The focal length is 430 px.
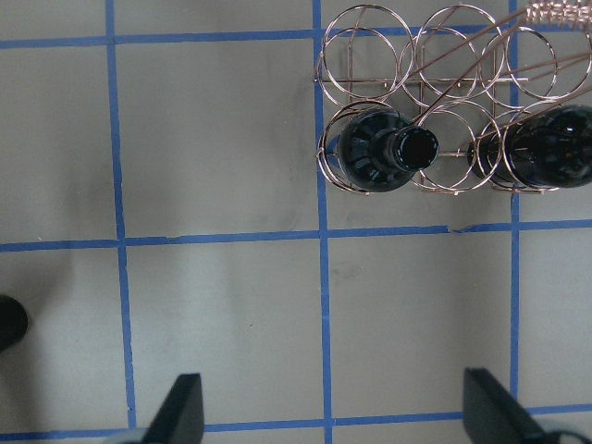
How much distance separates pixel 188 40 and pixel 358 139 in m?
0.277

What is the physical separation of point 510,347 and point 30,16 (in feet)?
2.314

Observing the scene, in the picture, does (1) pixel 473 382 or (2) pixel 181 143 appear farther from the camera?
(2) pixel 181 143

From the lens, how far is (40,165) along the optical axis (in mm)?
507

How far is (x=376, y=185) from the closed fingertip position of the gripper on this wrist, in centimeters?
22.3

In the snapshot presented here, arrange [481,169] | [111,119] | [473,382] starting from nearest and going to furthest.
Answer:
[473,382] → [481,169] → [111,119]

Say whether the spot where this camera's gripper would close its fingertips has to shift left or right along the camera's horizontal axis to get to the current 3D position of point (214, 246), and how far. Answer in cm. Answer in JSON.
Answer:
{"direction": "left", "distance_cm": 11.7}

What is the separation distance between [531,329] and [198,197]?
1.466 feet

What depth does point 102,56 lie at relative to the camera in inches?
19.67

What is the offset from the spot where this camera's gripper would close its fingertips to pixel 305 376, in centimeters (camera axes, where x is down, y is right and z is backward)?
(13.7, -0.6, -37.5)

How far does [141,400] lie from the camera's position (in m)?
0.531

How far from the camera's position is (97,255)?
517 mm

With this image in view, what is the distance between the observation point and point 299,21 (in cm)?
50.4

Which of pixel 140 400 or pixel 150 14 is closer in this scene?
pixel 150 14

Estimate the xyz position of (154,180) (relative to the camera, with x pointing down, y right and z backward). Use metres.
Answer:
(-0.046, -0.176, -0.512)

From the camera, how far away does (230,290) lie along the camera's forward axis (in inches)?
20.65

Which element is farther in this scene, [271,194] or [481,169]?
[271,194]

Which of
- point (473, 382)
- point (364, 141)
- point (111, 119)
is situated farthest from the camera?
point (111, 119)

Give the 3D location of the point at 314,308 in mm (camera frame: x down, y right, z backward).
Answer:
(111, 17, -529)

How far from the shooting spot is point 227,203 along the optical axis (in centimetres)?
51.7

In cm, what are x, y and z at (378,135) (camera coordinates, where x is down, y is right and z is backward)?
(-6.4, 5.9, -32.7)

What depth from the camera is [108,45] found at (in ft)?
1.637

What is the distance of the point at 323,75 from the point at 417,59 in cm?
11.5

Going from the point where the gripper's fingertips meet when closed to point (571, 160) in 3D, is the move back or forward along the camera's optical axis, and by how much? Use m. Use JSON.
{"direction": "forward", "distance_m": 0.192}

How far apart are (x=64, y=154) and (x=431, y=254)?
0.459 metres

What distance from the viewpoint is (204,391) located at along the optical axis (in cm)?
53.2

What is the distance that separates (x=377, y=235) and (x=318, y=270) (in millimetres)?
85
